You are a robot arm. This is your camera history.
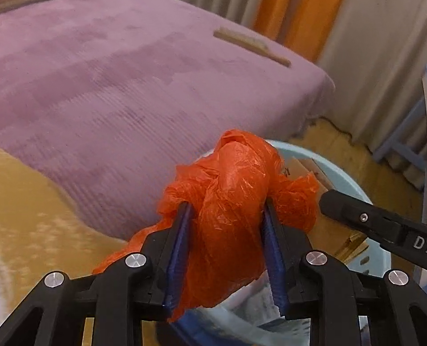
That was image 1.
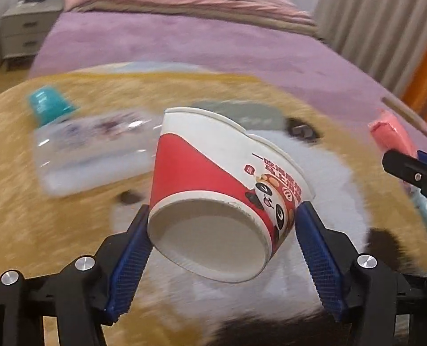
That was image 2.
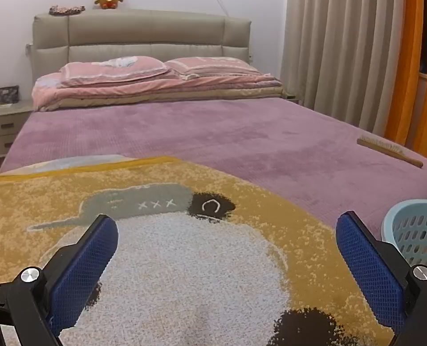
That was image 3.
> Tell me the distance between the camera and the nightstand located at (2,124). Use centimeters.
about 154.1 centimetres
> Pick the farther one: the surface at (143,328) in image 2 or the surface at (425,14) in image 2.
the surface at (425,14) in image 2
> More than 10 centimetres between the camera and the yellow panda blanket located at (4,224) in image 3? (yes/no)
yes
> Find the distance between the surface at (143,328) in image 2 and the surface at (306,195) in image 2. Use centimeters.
about 13.1 centimetres
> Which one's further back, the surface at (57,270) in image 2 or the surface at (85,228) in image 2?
the surface at (85,228) in image 2
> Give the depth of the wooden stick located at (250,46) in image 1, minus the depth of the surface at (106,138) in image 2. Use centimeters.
78.1 centimetres
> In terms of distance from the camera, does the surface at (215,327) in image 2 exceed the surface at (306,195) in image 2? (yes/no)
yes
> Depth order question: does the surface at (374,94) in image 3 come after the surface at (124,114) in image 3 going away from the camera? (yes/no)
yes
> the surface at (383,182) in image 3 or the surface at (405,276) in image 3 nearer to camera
the surface at (405,276) in image 3
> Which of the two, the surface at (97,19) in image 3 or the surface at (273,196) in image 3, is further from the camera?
the surface at (97,19) in image 3
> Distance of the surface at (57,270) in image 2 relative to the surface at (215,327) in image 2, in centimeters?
about 11.6 centimetres
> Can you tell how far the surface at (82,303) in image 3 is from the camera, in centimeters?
about 7.8 centimetres
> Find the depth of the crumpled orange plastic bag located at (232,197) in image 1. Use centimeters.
about 10.4 centimetres
